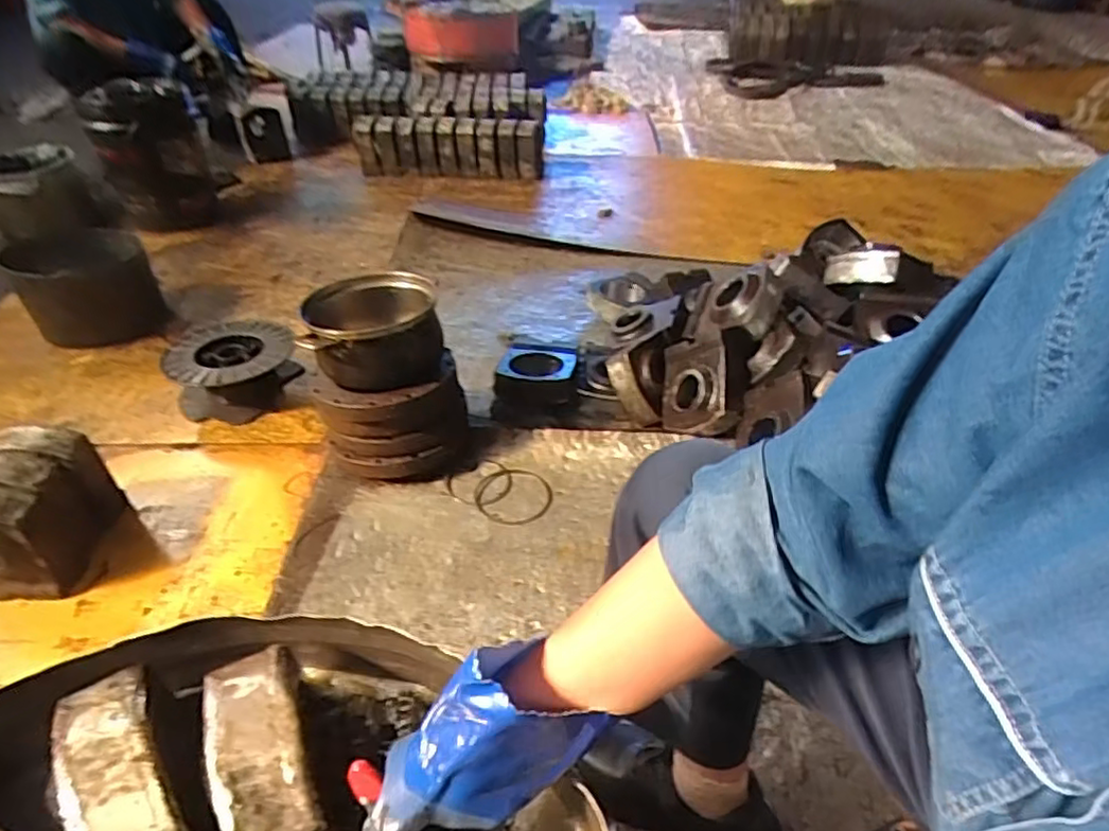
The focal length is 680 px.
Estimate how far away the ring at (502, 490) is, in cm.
122.6
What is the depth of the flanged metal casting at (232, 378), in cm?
145.2
